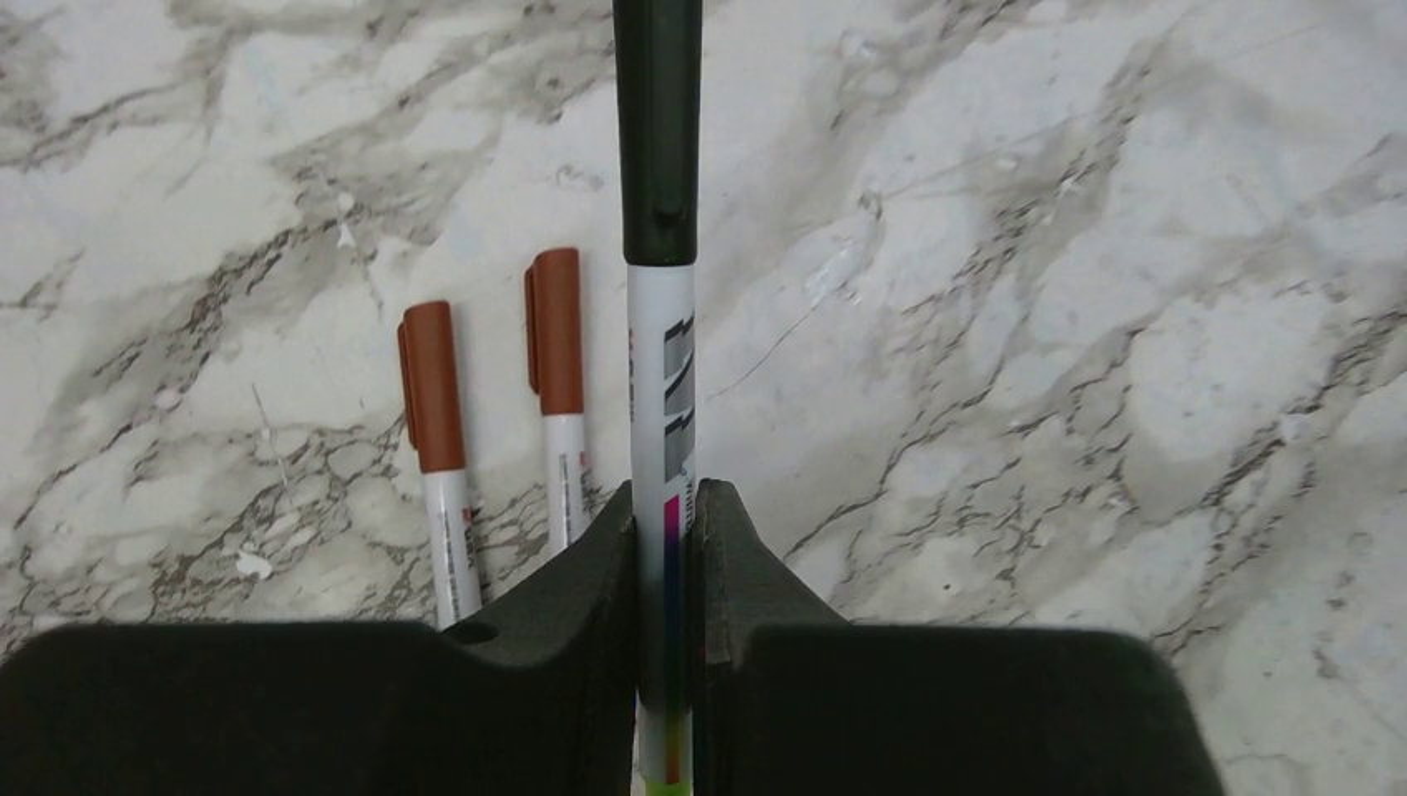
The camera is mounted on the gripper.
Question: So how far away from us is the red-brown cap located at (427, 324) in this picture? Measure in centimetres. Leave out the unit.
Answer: 17.5

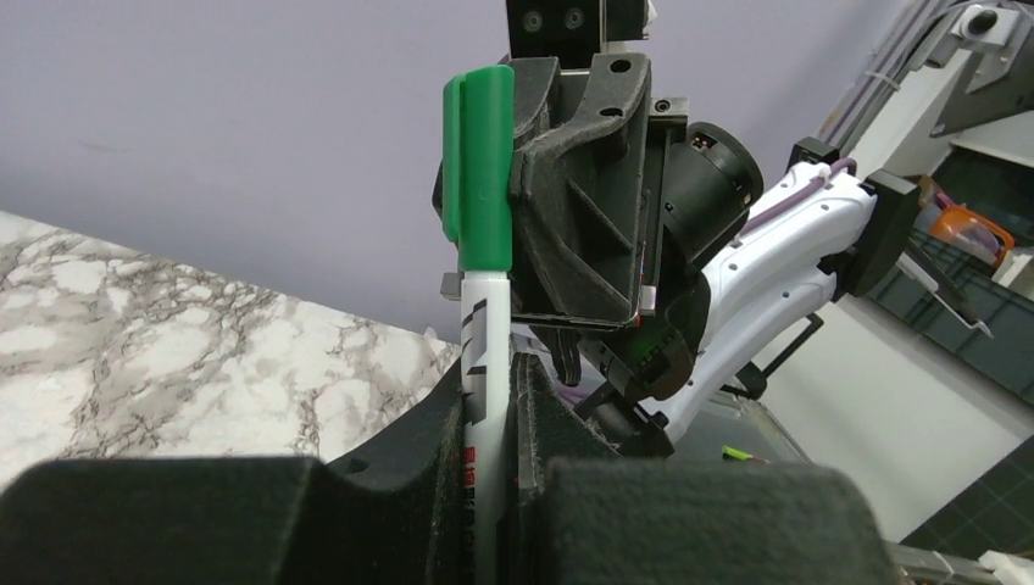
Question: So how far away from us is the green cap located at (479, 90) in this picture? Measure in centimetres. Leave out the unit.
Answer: 10.6

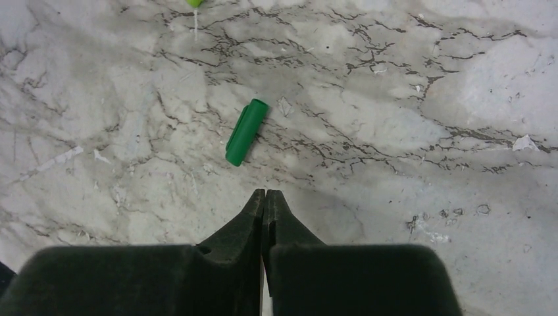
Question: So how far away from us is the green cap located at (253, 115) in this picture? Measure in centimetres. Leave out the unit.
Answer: 16.8

